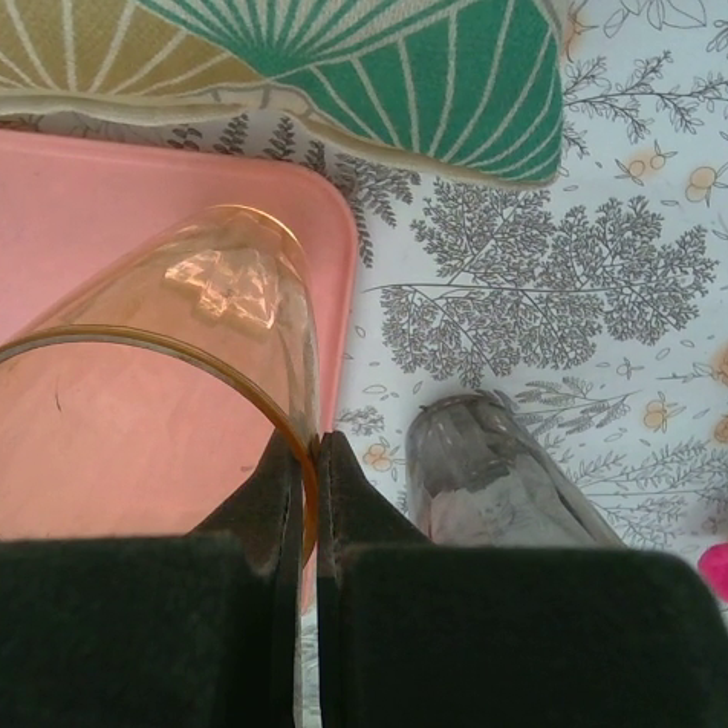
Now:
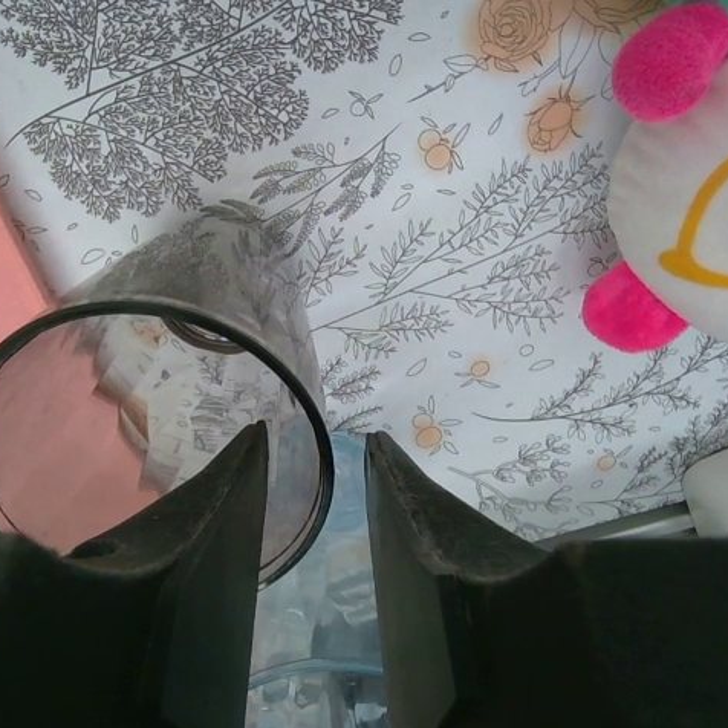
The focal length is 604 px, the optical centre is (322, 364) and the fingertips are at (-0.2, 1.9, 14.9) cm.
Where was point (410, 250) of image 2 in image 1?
[599, 469]
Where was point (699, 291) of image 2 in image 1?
out of view
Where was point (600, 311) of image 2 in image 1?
[716, 565]
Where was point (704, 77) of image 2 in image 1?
out of view
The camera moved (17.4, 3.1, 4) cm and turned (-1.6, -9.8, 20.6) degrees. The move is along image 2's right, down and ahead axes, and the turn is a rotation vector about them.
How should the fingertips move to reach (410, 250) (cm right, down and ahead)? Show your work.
Same point in image 1: (599, 469)
Lens distortion: small
Corrected for the turn = (599, 469) rotated by (1.6, 9.8, -20.6) degrees = (752, 328)
Shift in x = 752 - 410 = 342 px
Pixels from centre = 752 - 322 = 430 px
Depth = (focal length · move right - pixels from centre · move ahead) / shift = (604 · 17.4 - 430 · 4) / 342 = (10509.6 - 1720) / 342 = 8789.6 / 342 = 25.7 cm
Right of the camera = (x - centre x) · depth / focal length = (410 - 322) · 25.7 / 604 = 3.7 cm
Down from the camera = (y - centre y) · depth / focal length = (250 - 364) · 25.7 / 604 = -4.9 cm
From the fingertips = (right, down, depth) - fingertips = (3.7, -4.9, 25.7) - (-0.2, 1.9, 14.9) = (3.9, -6.8, 10.8) cm
Between the fingers? no
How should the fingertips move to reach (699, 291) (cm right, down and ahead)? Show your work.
Same point in image 1: out of view, so can't triangulate
Estimated depth ≈ 20.1 cm
Right of the camera ≈ 12.7 cm
Down from the camera ≈ -2.5 cm
From the fingertips = (right, down, depth) - fingertips = (12.7, -2.5, 20.1) - (-0.2, 1.9, 14.9) = (12.9, -4.4, 5.2) cm
Between the fingers? no
